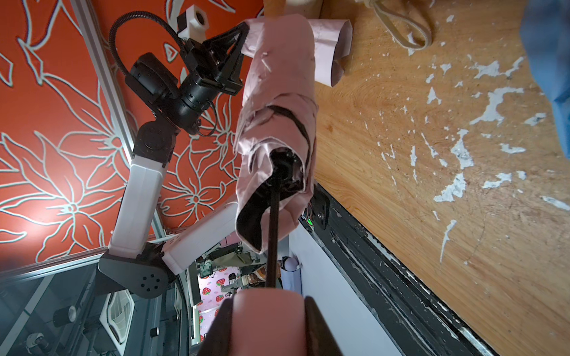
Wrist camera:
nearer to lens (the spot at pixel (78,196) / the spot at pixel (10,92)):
The spot at pixel (10,92)
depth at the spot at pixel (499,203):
19.2 centimetres
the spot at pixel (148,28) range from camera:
55.2 centimetres
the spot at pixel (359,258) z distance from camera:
39.2 centimetres
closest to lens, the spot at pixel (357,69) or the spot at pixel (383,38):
The spot at pixel (383,38)
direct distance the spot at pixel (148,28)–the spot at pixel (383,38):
57.6 centimetres
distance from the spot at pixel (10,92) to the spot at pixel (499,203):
90.4 centimetres
